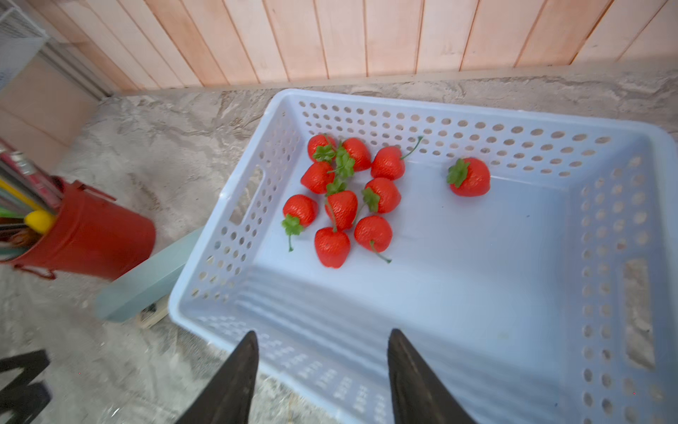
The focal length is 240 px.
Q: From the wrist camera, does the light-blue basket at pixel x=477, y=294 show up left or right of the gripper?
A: right
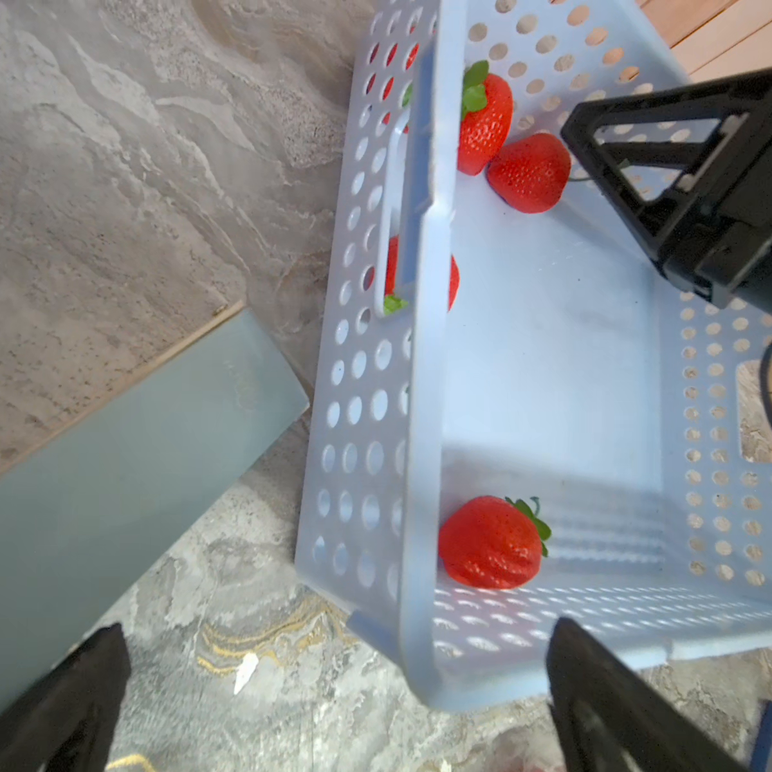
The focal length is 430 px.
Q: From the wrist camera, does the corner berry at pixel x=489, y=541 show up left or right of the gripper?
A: right
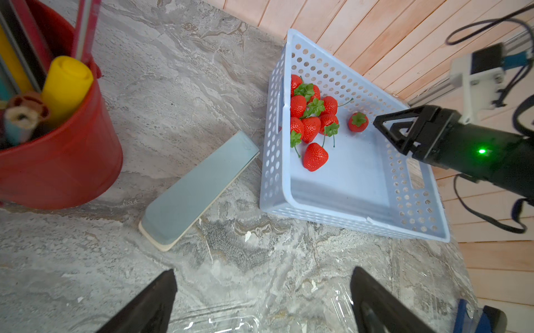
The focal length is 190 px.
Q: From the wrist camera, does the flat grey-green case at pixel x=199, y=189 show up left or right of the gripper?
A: left
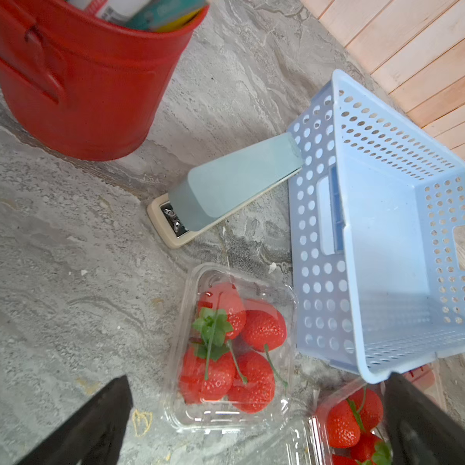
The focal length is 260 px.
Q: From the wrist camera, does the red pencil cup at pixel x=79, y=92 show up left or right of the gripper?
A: left
